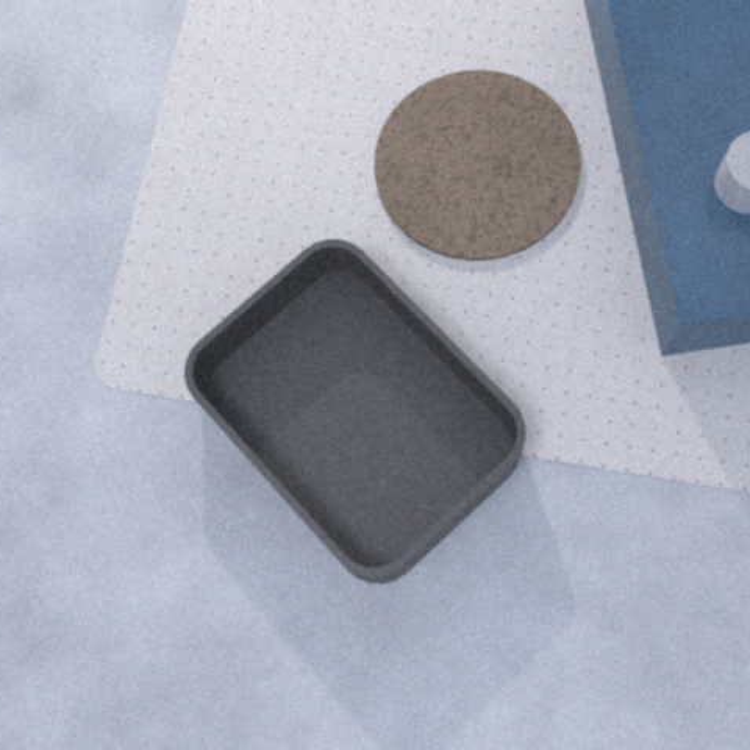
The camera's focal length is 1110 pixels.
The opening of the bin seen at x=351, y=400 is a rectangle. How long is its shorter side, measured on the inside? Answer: 3.6 in
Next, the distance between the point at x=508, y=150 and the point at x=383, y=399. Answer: 5.3 in
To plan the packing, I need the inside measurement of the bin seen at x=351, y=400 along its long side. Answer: 4.9 in
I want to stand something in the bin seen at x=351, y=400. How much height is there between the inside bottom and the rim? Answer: 1.2 in
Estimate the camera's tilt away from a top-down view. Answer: 16°
